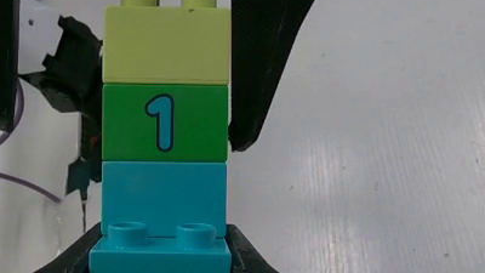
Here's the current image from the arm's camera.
<question>Would turning the camera left reduce the error in centring the teal bricks at (160, 250)?</question>
<answer>yes</answer>
<question>If the camera had to dodge the green brick at (165, 121), which way should it dodge, right or left?</question>
<answer>right</answer>
<question>If only the right half of the picture were kept, would the green brick at (165, 121) be cropped out?</question>
<answer>yes</answer>
<question>Is the pixel column number of the teal bricks at (160, 250) higher than that of the image's centre column?</question>
<answer>no</answer>
